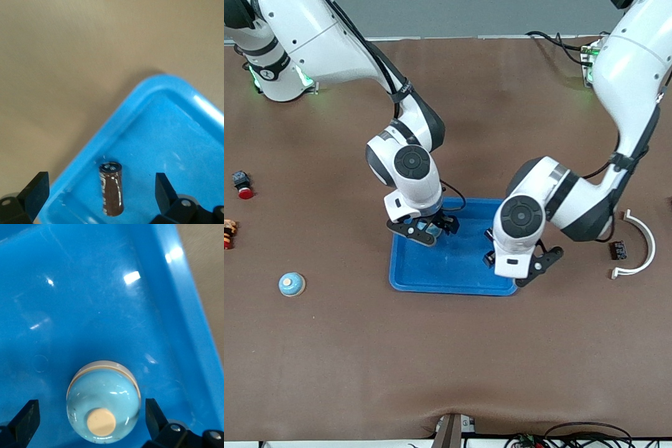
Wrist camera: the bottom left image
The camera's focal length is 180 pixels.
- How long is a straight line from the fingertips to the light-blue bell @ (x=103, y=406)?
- approx. 3.3 centimetres
